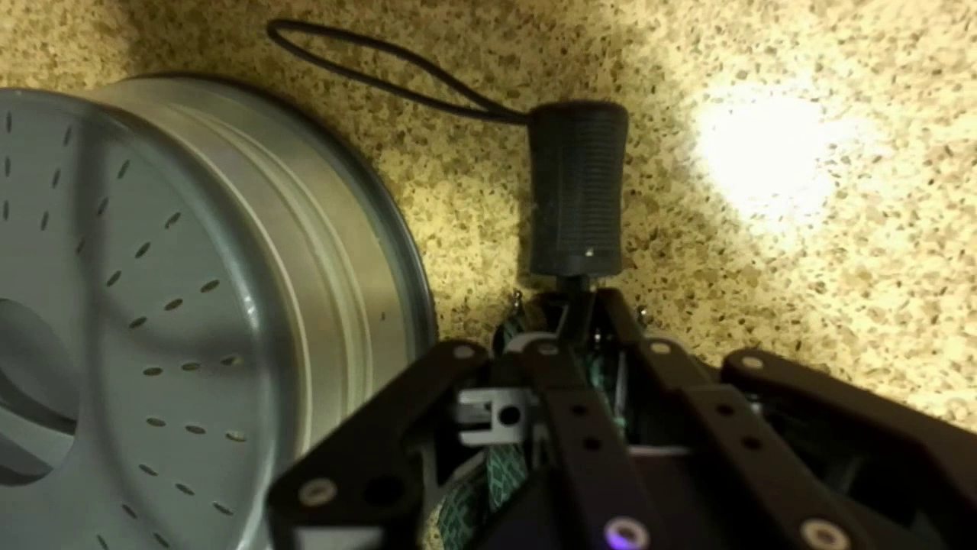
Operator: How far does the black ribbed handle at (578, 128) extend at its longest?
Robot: Around 5.2cm
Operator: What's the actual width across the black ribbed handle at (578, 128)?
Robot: Around 2.7cm
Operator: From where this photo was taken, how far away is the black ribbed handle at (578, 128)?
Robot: Around 16.5cm
